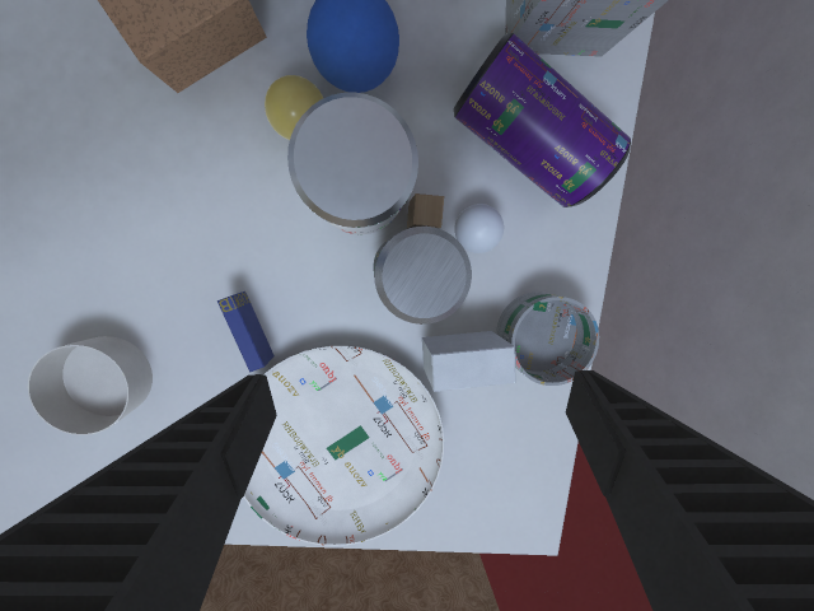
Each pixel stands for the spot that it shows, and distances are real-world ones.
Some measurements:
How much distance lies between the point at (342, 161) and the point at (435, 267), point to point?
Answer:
Roughly 80 millimeters.
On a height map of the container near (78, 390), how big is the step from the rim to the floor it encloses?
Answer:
Roughly 31 millimeters.
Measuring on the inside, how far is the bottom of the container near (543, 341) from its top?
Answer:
Roughly 31 millimeters.
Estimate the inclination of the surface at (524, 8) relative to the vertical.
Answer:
Roughly 0°.
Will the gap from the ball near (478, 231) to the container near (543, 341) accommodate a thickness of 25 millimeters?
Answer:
Yes.
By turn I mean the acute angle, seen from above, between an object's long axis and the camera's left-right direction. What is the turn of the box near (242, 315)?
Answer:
Roughly 70°.
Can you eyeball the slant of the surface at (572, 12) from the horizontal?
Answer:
Roughly 90°.
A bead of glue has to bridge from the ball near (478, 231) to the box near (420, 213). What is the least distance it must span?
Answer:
Roughly 17 millimeters.
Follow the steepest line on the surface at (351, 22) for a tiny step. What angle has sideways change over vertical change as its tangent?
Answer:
Roughly 82°.
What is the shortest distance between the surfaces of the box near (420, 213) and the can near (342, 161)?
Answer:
Roughly 5 millimeters.
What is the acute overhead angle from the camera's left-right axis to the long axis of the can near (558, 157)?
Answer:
Roughly 36°.
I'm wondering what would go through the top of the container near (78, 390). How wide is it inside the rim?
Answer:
Roughly 69 millimeters.
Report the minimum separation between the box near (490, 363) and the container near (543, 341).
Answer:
Roughly 4 millimeters.
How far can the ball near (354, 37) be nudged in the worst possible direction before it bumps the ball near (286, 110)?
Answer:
Roughly 9 millimeters.
